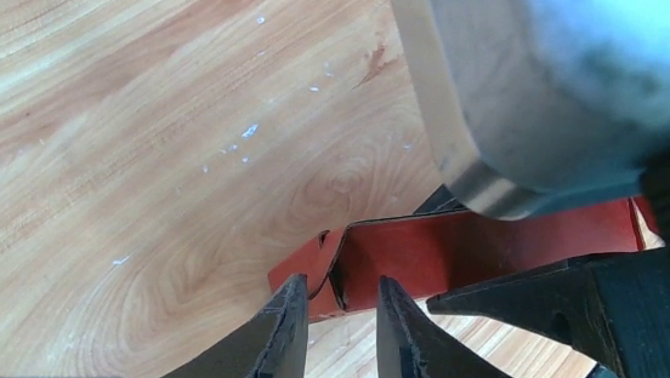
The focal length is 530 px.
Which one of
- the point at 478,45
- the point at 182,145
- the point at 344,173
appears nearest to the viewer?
the point at 478,45

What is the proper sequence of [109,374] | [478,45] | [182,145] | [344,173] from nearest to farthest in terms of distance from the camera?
1. [478,45]
2. [109,374]
3. [182,145]
4. [344,173]

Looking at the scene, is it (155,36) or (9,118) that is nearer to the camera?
(9,118)

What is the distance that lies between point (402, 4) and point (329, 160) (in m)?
0.20

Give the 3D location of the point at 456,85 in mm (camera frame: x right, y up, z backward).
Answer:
(9, 8, -40)

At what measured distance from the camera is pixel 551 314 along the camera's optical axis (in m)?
0.12

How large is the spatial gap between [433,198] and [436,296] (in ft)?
0.11

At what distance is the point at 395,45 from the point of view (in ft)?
0.89

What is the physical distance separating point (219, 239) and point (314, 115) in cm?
7.4

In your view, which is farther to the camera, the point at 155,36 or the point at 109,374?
the point at 155,36

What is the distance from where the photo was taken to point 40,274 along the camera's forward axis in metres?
0.21

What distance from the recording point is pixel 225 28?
24.6 centimetres

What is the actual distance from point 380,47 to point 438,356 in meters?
0.21

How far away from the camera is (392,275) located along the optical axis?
0.526 feet

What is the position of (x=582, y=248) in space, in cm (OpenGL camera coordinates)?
(8.5, -2.1, -17.7)

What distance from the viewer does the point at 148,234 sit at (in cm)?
22.2

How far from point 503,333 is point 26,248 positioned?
0.732ft

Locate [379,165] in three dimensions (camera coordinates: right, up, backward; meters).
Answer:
(0.022, 0.011, -0.259)

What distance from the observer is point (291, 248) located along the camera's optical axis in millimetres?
239

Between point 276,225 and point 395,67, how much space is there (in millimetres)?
102

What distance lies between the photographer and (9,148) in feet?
0.69

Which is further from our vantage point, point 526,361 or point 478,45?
point 526,361

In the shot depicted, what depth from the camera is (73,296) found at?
0.21 metres
